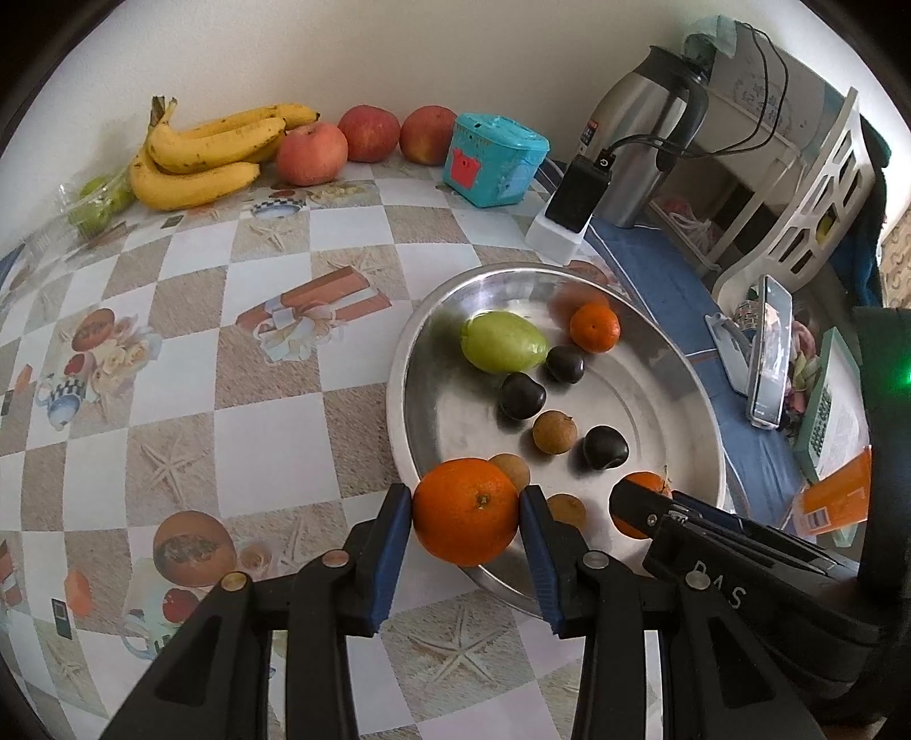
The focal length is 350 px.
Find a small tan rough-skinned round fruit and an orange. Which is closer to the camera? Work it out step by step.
Small tan rough-skinned round fruit: at (555, 432), depth ≈ 18.9 cm
Orange: at (466, 502), depth ≈ 11.4 cm
Depths: 11.4 < 18.9
Closer to the camera: orange
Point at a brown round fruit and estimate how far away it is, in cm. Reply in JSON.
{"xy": [567, 510], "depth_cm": 16.7}
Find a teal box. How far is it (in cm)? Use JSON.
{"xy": [495, 157], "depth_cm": 26.5}
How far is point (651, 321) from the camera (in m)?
0.247
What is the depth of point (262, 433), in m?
0.166
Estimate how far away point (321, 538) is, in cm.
15.1
